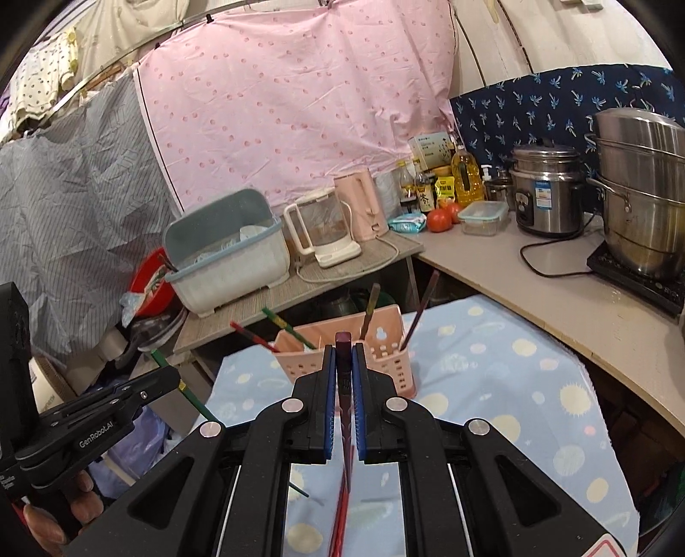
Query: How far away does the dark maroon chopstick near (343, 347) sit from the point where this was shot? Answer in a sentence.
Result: From the look of it, the dark maroon chopstick near (343, 347) is 0.116 meters from the camera.
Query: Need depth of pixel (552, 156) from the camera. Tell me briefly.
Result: Measured from the camera, pixel (552, 156) is 0.469 meters away.
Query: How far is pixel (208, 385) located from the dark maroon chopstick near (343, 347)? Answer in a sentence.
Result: Pixel (208, 385) and the dark maroon chopstick near (343, 347) sit about 0.868 meters from each other.
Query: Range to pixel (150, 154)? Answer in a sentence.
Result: From the look of it, pixel (150, 154) is 0.708 meters from the camera.
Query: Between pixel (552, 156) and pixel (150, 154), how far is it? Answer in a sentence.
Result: Measured in 3D, the distance from pixel (150, 154) to pixel (552, 156) is 1.315 meters.
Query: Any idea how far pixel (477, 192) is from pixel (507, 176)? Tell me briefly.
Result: The distance of pixel (477, 192) from pixel (507, 176) is about 0.171 meters.
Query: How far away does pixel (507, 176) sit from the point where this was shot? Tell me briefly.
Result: Pixel (507, 176) sits 0.835 meters from the camera.
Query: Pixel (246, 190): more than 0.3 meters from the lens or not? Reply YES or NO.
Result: YES.
